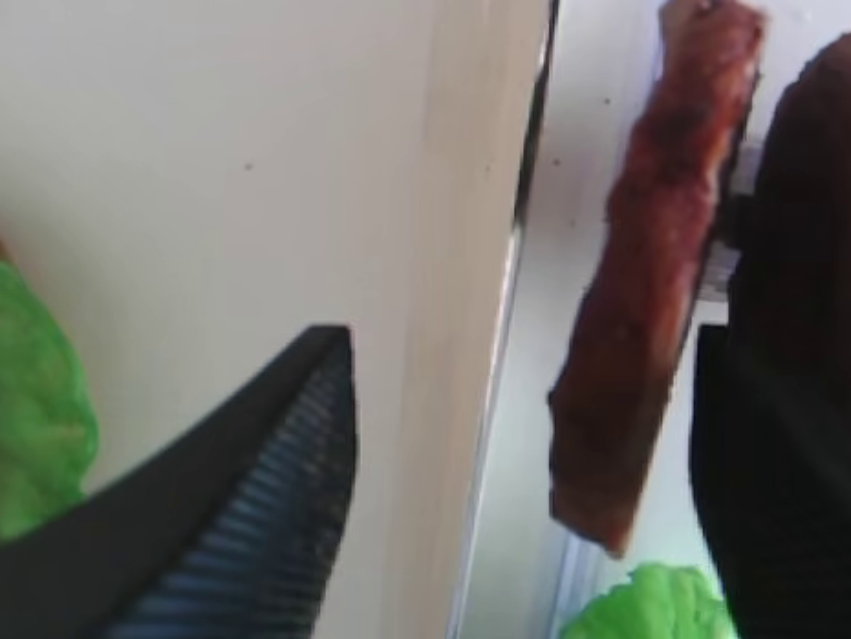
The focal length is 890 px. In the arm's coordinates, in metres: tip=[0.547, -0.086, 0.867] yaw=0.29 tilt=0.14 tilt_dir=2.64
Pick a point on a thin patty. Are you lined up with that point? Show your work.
Thin patty: at (652, 259)
Going straight down, the gripper lands at: (556, 218)
Offset right in the picture: about 0.017 m
Offset up in the picture: about 0.022 m, ignoring height (the point only appears below the landing spot because of the viewpoint)
Picture right, in the arm's axes = (cos(yaw), sin(yaw)) = (cos(0.29), sin(0.29)) = (0.958, 0.286)
Picture up, in the arm's axes = (-sin(yaw), cos(yaw)) = (-0.286, 0.958)
Move = offset right * picture right + offset up * picture up = 0.017 * (0.958, 0.286) + 0.022 * (-0.286, 0.958) = (0.010, 0.026) m
Target = tip + move = (0.547, -0.086) + (0.010, 0.026) = (0.557, -0.060) m
Length of the move = sqrt(0.010^2 + 0.026^2) = 0.028 m
Lined up (within 0.02 m)? 0.028 >= 0.02, so no
